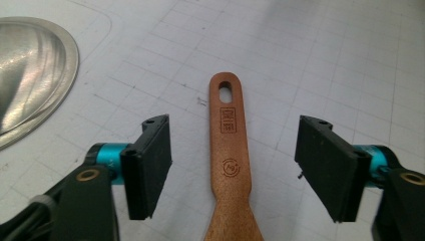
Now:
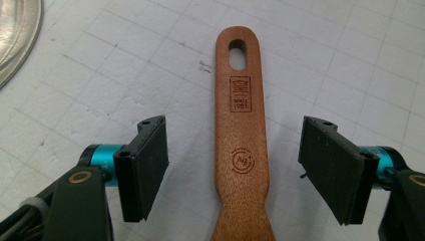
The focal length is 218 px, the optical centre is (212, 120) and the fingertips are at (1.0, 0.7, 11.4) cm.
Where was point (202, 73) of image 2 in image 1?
[200, 106]
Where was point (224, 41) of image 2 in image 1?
[215, 82]
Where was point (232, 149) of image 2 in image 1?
[223, 159]
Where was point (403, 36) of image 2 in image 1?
[346, 77]
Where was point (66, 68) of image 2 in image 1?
[96, 104]
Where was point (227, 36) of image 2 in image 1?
[217, 79]
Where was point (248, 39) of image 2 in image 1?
[232, 81]
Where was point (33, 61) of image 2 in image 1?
[71, 100]
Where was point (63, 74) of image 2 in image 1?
[93, 109]
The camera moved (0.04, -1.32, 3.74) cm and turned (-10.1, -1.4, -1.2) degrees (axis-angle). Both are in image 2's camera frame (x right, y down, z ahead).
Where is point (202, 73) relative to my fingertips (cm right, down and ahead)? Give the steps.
In image 1: (200, 106)
Lens distortion: small
With the camera's turn undone = (200, 106) rotated by (10.1, 1.4, 1.2) degrees = (206, 66)
Parallax in y = 66 − 73 = -7 px, too small to triangulate
Depth ≈ 12.5 cm
Right of the camera = (x − centre x) × depth ÷ focal length = (202 − 212) × 12.5 ÷ 218 = -0.6 cm
Down from the camera = (y − centre y) × depth ÷ focal length = (73 − 120) × 12.5 ÷ 218 = -2.7 cm
From the fingertips = (right, down, depth) − fingertips = (-0.6, -2.7, 12.5) − (1.0, 0.7, 11.4) = (-1.6, -3.4, 1.1) cm
Would closing now pinch that exact spot? no
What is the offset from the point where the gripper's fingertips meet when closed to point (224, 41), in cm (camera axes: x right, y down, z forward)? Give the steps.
In image 1: (215, 82)
Lens distortion: small
With the camera's turn undone = (215, 82) rotated by (10.1, 1.4, 1.2) degrees = (222, 41)
Parallax in x = 222 − 224 = -2 px, too small to triangulate
Depth ≈ 12.2 cm
Right of the camera = (x − centre x) × depth ÷ focal length = (224 − 212) × 12.2 ÷ 218 = 0.7 cm
Down from the camera = (y − centre y) × depth ÷ focal length = (41 − 120) × 12.2 ÷ 218 = -4.4 cm
From the fingertips = (right, down, depth) − fingertips = (0.7, -4.4, 12.2) − (1.0, 0.7, 11.4) = (-0.3, -5.1, 0.8) cm
Would closing now pinch that exact spot? no
